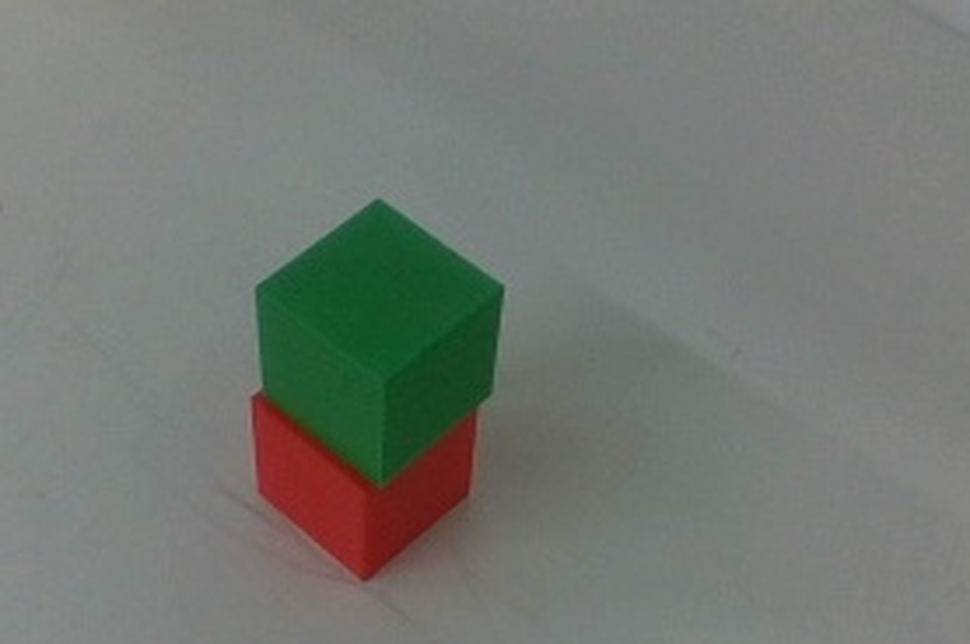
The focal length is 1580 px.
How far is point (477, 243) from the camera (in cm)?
58.7
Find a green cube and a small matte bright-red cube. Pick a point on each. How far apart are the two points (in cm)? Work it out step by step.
Green cube: pixel (383, 313), depth ≈ 43.4 cm
Small matte bright-red cube: pixel (365, 519), depth ≈ 48.2 cm
Difference across the image ≈ 5.9 cm
Depth difference = 48.2 − 43.4 = 4.8 cm
Total distance = √(difference across the image² + depth difference²) = √(5.9² + 4.8²) = 7.6 cm
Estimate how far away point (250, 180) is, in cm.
60.1
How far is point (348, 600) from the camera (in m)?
0.502
